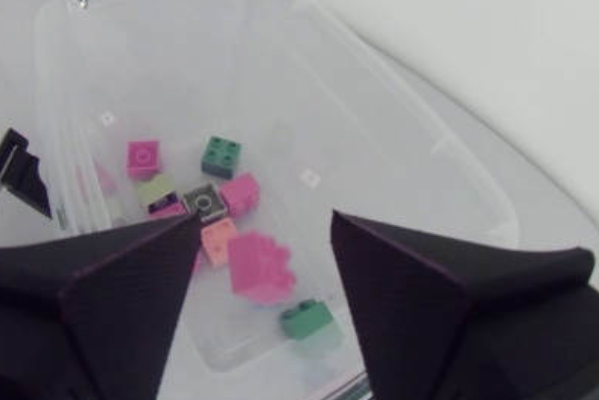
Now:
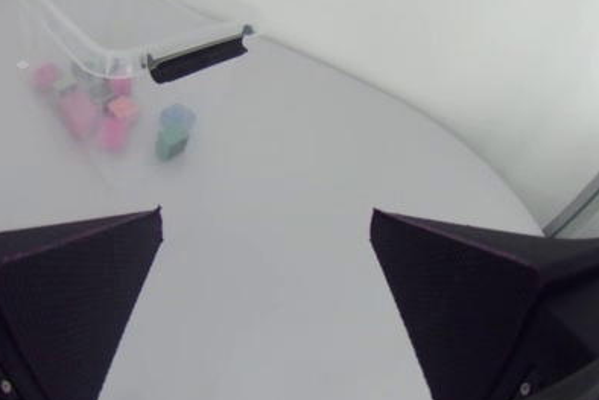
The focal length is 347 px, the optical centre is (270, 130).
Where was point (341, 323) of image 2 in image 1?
out of view
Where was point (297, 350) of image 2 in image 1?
out of view
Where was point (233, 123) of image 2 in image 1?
hidden
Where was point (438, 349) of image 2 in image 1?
on the gripper
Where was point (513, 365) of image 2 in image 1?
on the gripper
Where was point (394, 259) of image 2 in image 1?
on the gripper
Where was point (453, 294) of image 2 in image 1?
on the gripper
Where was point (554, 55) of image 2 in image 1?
out of view
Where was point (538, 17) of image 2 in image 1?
out of view
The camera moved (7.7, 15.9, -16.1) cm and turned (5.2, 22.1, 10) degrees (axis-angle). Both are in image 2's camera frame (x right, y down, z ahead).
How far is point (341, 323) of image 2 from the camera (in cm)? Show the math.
Match in image 1: out of view, so can't triangulate
Estimated depth ≈ 29.6 cm
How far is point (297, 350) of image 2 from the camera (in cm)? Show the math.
Match in image 1: out of view, so can't triangulate
Estimated depth ≈ 26.4 cm
